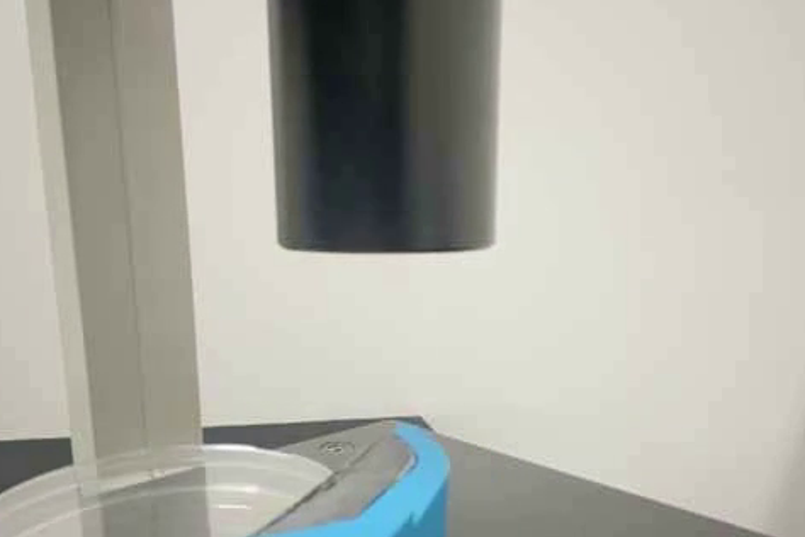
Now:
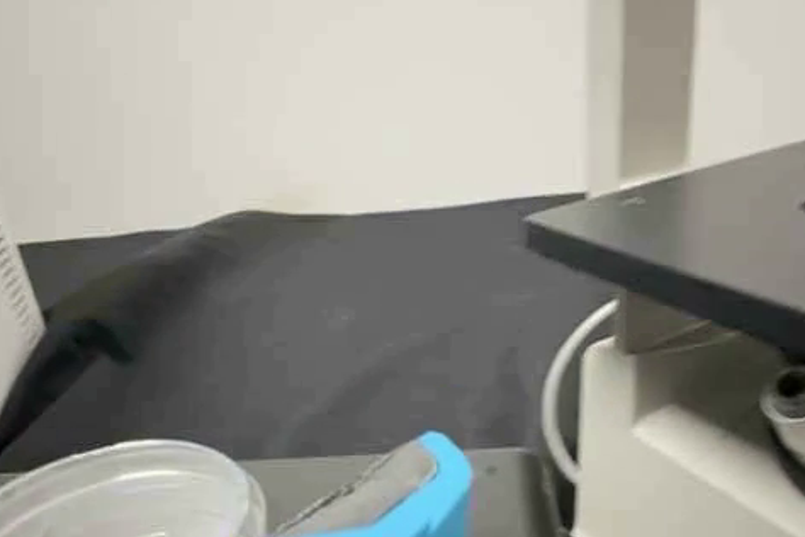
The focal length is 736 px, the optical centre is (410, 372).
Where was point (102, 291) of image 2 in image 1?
out of view
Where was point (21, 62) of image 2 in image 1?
out of view
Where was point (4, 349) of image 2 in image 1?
out of view
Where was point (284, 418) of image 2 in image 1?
out of view
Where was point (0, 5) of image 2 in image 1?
out of view
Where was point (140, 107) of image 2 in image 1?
out of view
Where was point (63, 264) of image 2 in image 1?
out of view
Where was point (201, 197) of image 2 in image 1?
out of view
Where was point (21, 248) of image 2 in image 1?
out of view
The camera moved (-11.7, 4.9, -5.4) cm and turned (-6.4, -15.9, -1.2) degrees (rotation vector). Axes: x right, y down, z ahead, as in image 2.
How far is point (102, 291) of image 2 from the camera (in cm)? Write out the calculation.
In image 1: out of view, so can't triangulate
Depth ≈ 64.4 cm
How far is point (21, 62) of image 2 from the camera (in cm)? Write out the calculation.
In image 1: out of view, so can't triangulate
Depth ≈ 92.3 cm
